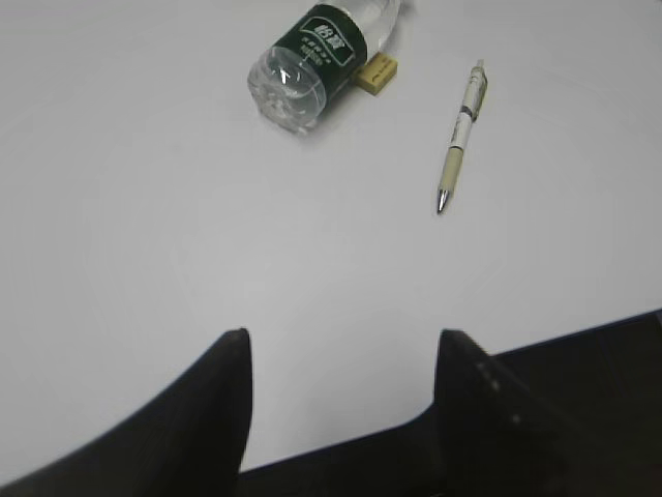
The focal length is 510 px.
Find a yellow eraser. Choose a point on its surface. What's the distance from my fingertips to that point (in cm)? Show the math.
Where the fingertips would meet: pixel (342, 380), depth ≈ 12.0 cm
Yellow eraser: pixel (373, 77), depth ≈ 40.7 cm
Ahead = object depth - fingertip depth = 40.7 - 12.0 = 28.7 cm
Right of the fingertips ≈ 3.1 cm
Down from the fingertips ≈ -15.7 cm
Straight-line distance = √(ahead² + right² + down²) = √(28.7² + 3.1² + (-15.7)²) = 32.9 cm
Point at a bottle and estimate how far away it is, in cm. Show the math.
Pixel: (295, 78)
Opposite edges: (295, 25), (351, 74)
Size in the image = √((351 - 295)² + (74 - 25)²) = 74 px
Physical size ≈ 5.3 cm
Depth = focal length × physical size / size in the image = 510 × 5.3 / 74 = 36.5 cm
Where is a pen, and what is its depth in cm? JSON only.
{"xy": [477, 85], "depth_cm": 40.6}
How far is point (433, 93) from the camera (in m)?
0.414
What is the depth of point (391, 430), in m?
0.304
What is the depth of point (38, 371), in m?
0.318
